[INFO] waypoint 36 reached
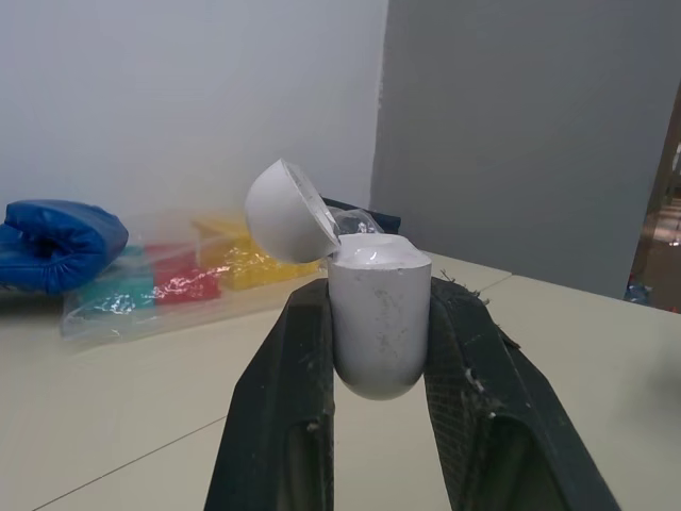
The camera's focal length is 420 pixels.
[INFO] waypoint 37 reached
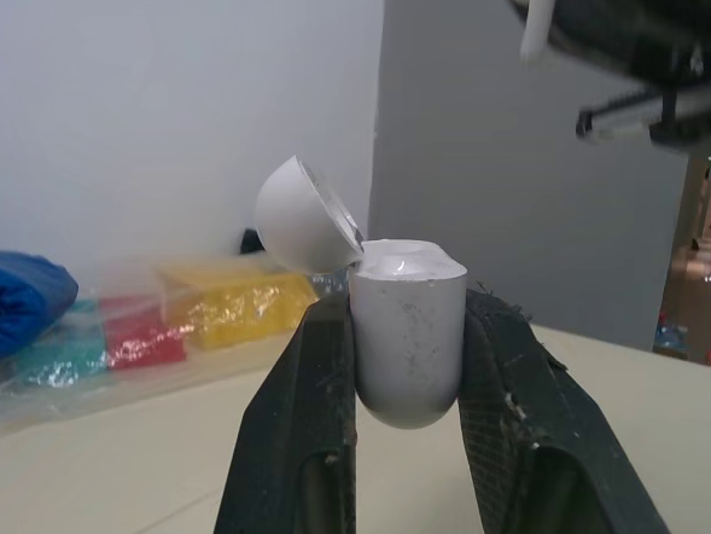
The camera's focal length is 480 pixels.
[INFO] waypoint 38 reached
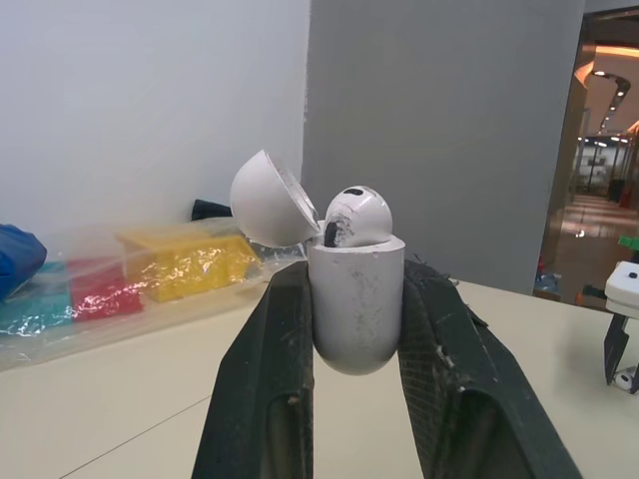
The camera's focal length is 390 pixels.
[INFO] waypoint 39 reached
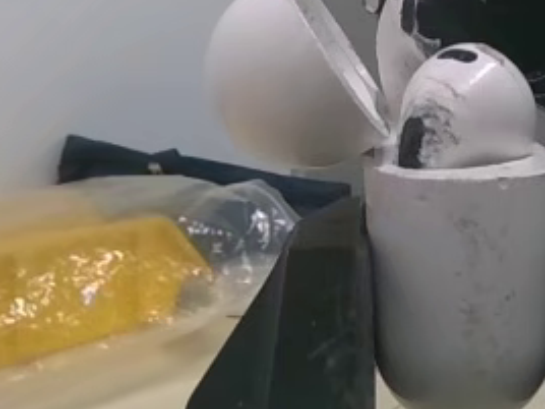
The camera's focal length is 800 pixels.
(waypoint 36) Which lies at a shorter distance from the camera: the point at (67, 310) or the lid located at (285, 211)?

lid located at (285, 211)

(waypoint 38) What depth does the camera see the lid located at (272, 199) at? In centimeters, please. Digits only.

8.0

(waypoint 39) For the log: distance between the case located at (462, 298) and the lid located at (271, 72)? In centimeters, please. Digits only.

3.1

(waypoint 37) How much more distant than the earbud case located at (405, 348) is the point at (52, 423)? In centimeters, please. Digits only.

28.7

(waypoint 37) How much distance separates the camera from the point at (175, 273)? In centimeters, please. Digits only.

54.6

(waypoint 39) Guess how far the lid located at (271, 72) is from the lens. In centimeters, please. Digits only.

8.6

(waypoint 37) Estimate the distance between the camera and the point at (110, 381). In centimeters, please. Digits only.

39.9

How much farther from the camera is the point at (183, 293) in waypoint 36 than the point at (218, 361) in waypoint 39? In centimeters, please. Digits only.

35.3

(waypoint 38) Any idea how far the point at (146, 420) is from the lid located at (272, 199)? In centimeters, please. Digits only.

28.2

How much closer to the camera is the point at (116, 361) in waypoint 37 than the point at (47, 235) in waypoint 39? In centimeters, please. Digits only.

7.2

